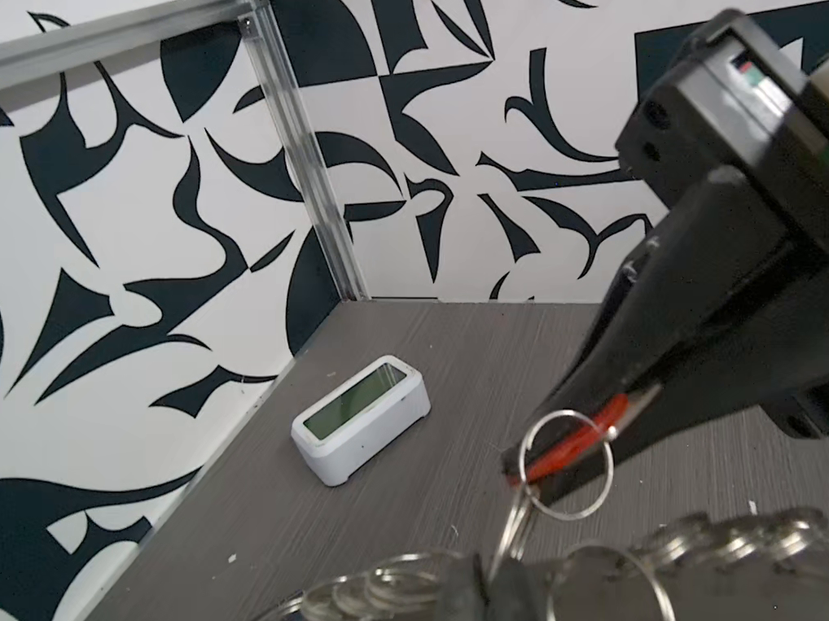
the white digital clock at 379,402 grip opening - 7.7 cm
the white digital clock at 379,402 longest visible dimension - 13.6 cm
